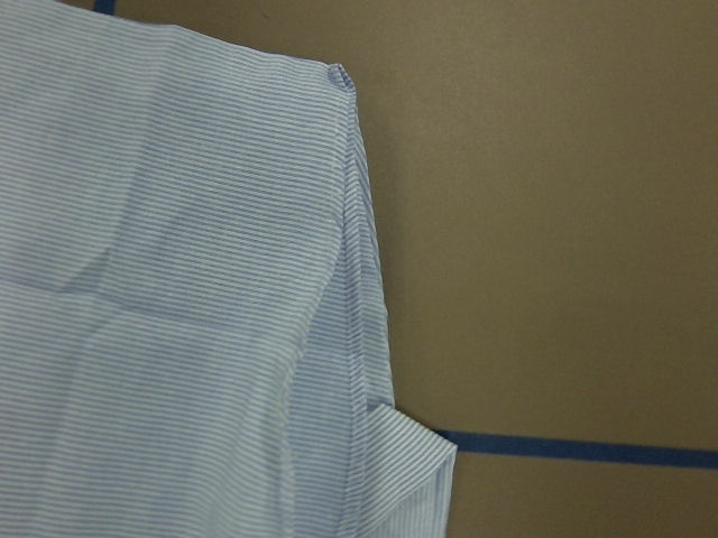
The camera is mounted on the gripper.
Q1. depth of the spot at pixel <540, 117>
A: 19.2 cm
B: 13.0 cm
C: 41.9 cm
D: 28.4 cm
A1. D

Q2. closer one? the spot at pixel <100, 454> / the spot at pixel <269, 63>
A: the spot at pixel <100, 454>
B: the spot at pixel <269, 63>
A2. A

Q3. Is the camera more than 30 cm away from the spot at pixel <424, 354>?
A: No
B: Yes
A3. A

Q4. i need the depth for the spot at pixel <232, 229>
A: 50.9 cm
B: 24.3 cm
A4. B

Q5. What's the z-distance of the spot at pixel <116, 355> from the camera?
A: 15.5 cm
B: 23.0 cm
A5. B

Q6. How far are the spot at pixel <232, 229> and the spot at pixel <424, 354> from each other?
A: 5.9 cm
B: 40.8 cm
C: 11.2 cm
D: 21.4 cm
A6. C

